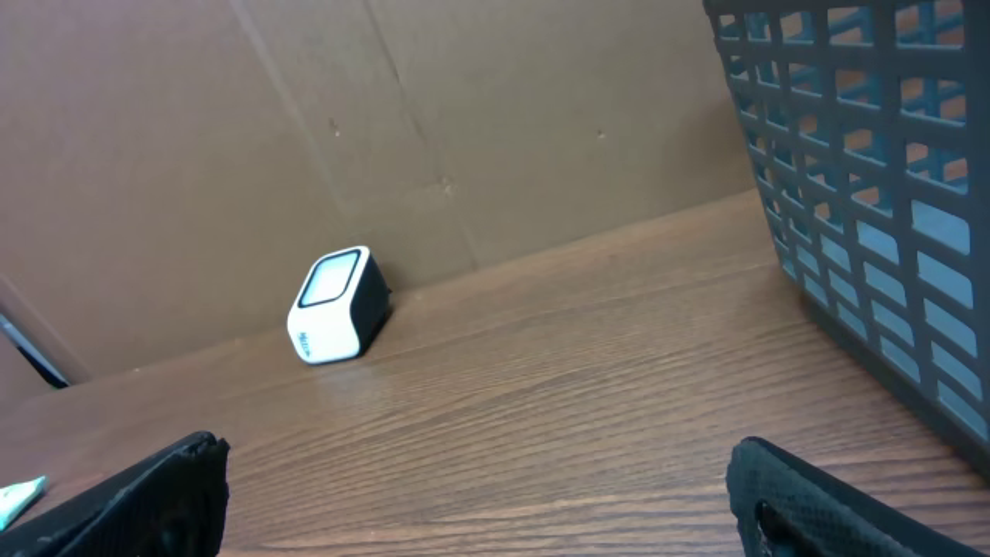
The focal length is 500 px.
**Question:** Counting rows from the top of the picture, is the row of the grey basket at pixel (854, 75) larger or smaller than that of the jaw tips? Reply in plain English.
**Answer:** The row number is smaller for the grey basket at pixel (854, 75).

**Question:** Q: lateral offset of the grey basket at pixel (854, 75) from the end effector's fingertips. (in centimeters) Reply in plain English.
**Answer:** The off-center distance of the grey basket at pixel (854, 75) from the gripper centerline is 14.2 centimeters to the right.

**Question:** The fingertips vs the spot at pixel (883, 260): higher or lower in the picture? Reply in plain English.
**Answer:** In the picture, the fingertips appear lower than the spot at pixel (883, 260).

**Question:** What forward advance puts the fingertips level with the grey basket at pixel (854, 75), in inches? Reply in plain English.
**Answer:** Measured along the approach axis, the fingertips are short of the grey basket at pixel (854, 75) by 5.5 inches.

